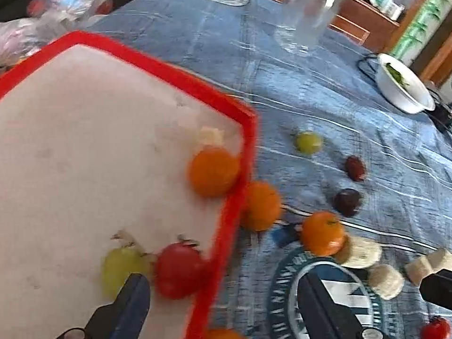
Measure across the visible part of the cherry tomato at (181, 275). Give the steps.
Real size ≈ 2.9 cm
Opposite edges: (165, 247), (191, 293)
Size in pixels = √((191 - 165)² + (293 - 247)²) = 53 px
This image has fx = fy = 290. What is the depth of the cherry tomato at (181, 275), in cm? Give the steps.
Distance = focal length × real size / size in pixels = 290 × 2.9 / 53 = 15.9 cm
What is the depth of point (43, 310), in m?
0.127
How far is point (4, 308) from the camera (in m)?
0.117
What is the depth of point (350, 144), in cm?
32.7
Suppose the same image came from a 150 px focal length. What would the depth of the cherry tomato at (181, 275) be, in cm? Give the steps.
Distance = focal length × real size / size in pixels = 150 × 2.9 / 53 = 8.2 cm
